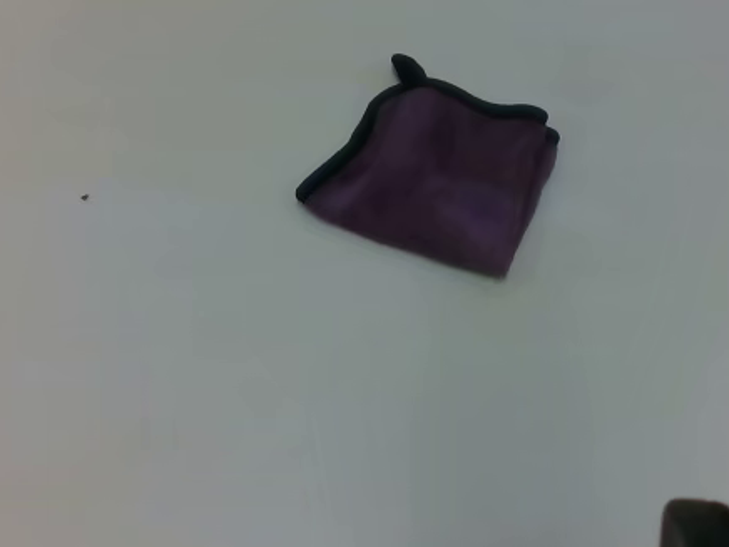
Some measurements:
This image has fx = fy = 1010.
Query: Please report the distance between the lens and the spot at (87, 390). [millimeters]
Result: Around 523 mm.
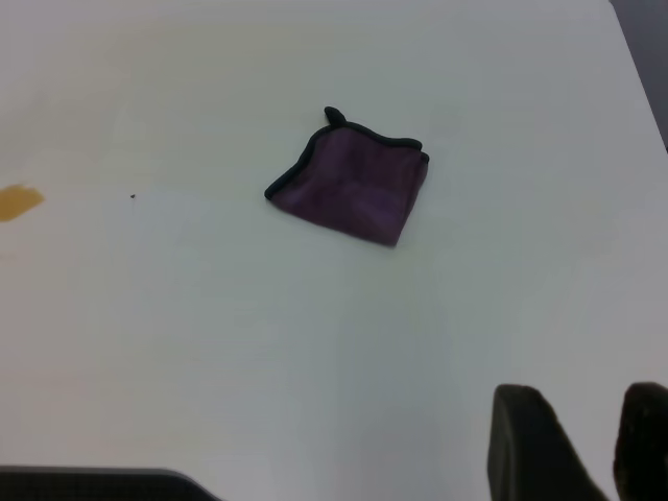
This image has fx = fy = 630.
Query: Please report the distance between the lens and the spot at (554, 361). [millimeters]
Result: Around 513 mm.
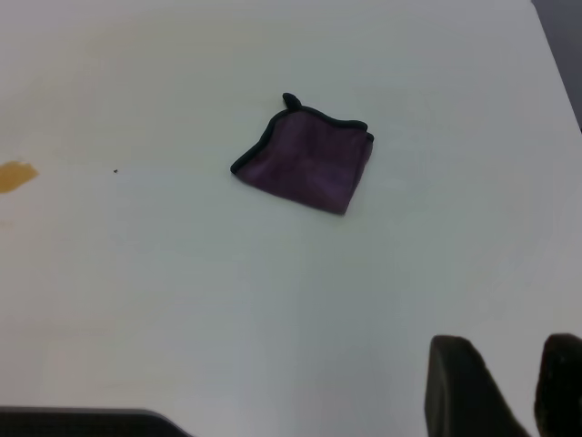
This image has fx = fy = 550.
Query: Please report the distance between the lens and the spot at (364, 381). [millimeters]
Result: Around 475 mm.
